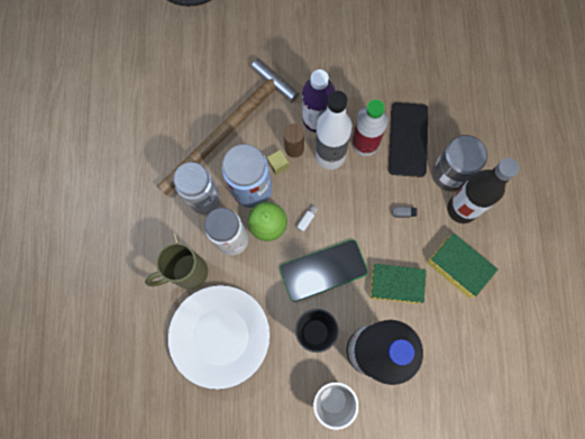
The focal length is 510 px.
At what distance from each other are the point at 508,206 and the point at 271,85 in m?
0.522

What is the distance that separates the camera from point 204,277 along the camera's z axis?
940 millimetres

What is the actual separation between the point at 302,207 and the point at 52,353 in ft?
1.750

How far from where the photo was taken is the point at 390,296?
90.6cm

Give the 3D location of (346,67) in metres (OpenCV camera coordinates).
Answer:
(0.112, -0.313, 1.055)

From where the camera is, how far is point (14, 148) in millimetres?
1029

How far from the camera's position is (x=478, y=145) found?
88.9 centimetres

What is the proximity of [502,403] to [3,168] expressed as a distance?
3.429ft

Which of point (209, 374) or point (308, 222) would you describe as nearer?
point (209, 374)

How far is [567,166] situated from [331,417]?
664 mm

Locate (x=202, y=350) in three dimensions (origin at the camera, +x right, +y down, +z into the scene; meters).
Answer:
(-0.163, 0.239, 0.918)

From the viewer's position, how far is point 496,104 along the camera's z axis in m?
1.026

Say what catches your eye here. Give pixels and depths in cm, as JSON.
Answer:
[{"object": "bottle", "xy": [334, 133], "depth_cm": 85.1}, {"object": "cup", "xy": [336, 405], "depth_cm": 88.7}, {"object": "jar", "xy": [247, 175], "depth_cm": 85.3}]

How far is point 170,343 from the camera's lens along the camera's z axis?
90.5 centimetres

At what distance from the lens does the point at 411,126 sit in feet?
3.316

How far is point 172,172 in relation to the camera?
983mm
